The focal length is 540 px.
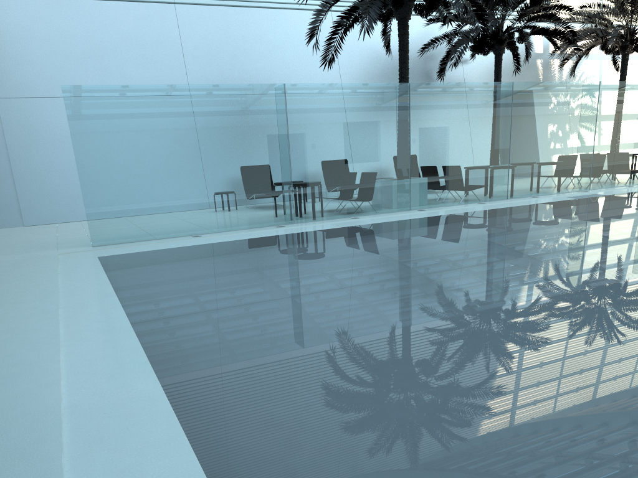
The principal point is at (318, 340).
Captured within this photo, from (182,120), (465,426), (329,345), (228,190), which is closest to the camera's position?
(465,426)

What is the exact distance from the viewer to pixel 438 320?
14.7 feet

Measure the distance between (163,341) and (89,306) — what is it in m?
1.69

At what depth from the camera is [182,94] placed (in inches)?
381

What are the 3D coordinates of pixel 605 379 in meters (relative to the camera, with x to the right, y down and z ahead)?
(1.68, 0.23, 3.18)

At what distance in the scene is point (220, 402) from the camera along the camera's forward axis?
321 cm

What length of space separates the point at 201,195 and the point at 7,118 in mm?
7598

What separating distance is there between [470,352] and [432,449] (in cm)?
135

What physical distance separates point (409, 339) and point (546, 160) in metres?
11.6

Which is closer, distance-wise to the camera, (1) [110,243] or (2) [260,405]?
(2) [260,405]

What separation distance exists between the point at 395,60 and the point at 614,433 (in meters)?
18.8

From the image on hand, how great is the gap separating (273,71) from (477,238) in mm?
11542

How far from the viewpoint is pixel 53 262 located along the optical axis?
8281 mm

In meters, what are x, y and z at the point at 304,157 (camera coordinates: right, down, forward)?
(-0.29, -3.68, 10.92)

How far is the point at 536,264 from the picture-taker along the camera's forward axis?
20.6 feet

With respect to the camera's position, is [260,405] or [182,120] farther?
[182,120]

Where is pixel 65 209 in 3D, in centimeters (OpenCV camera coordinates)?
(-688, -354, 1473)

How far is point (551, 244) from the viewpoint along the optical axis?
743 centimetres

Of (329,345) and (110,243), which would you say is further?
(110,243)

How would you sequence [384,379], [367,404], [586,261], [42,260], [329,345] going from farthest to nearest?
[42,260]
[586,261]
[329,345]
[384,379]
[367,404]

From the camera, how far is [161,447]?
2725 mm

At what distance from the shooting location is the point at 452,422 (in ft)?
9.20

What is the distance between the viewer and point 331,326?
4.50 metres
